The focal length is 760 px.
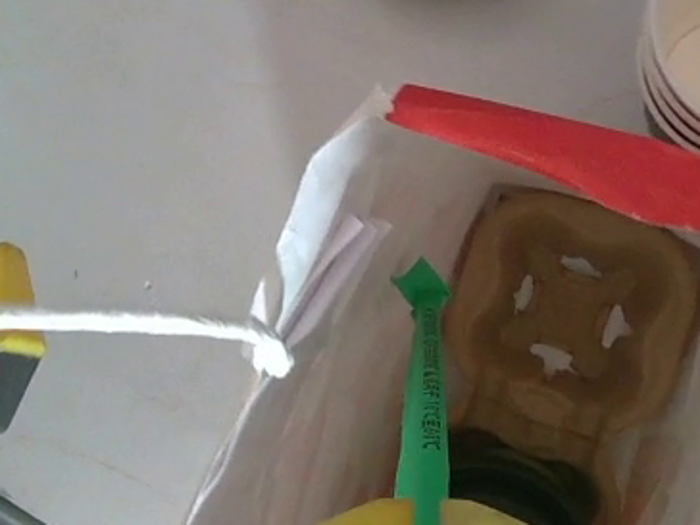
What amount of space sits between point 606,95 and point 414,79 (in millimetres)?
104

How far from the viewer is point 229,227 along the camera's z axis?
44.7cm

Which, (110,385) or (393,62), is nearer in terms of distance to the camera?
(393,62)

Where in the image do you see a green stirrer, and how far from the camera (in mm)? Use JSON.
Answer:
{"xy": [420, 383], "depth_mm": 113}

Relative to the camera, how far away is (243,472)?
180mm

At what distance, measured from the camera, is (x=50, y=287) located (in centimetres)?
48.1

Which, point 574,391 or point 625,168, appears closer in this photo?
point 625,168

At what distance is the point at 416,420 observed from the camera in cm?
10.4

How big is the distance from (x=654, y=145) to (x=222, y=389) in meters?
0.342

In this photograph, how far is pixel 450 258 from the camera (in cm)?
35.4

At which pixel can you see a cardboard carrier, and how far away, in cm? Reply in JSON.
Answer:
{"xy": [574, 316], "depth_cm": 38.8}

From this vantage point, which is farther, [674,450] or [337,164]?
[674,450]

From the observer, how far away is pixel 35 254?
0.485m

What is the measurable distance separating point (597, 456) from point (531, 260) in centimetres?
10.3

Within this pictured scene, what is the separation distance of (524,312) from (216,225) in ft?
0.605

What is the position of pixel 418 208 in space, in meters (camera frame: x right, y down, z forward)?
(0.022, -0.017, 0.237)

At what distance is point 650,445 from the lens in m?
0.348

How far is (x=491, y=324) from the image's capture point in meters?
0.377

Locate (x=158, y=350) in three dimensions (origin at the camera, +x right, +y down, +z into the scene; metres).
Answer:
(-0.113, 0.053, 0.460)

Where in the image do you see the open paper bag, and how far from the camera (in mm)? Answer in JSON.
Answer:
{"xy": [650, 181], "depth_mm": 146}
